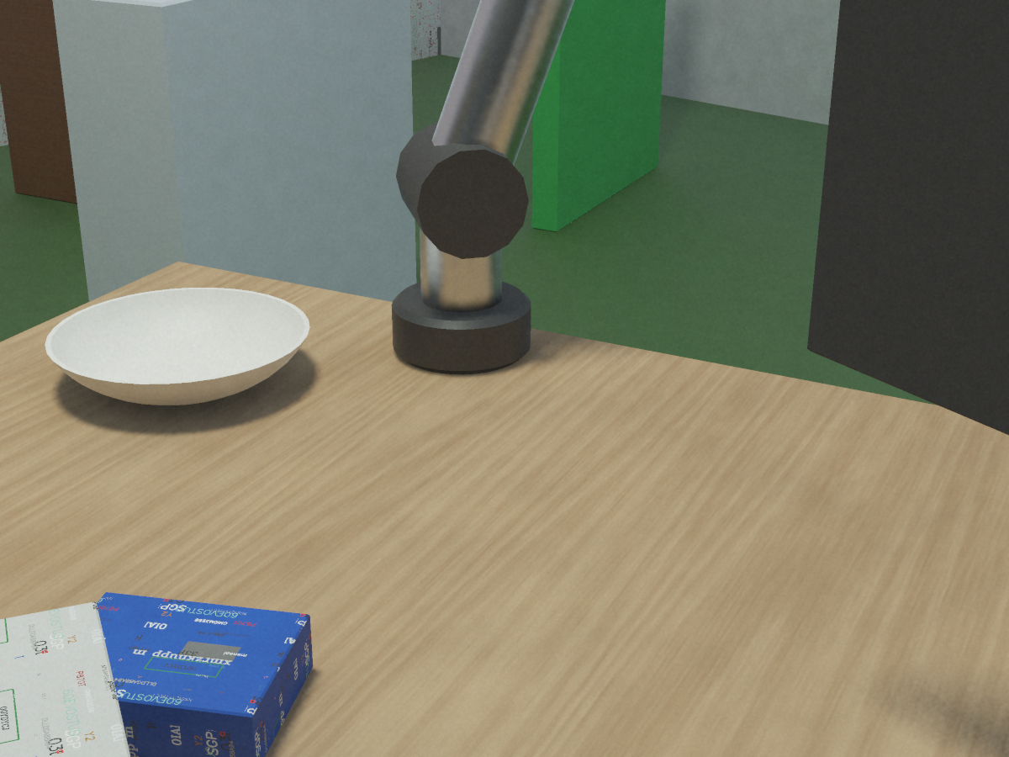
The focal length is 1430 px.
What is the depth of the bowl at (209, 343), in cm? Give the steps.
True size ≈ 14.7 cm
Opposite edges: (48, 354), (305, 338)
Apparent size = √((305 − 48)² + (354 − 338)²) = 257 px
Distance from the camera = focal length × true size / apparent size = 1430 × 14.7 / 257 = 81.8 cm
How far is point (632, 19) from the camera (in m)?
3.468
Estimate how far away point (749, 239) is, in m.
3.259
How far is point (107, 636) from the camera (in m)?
0.566
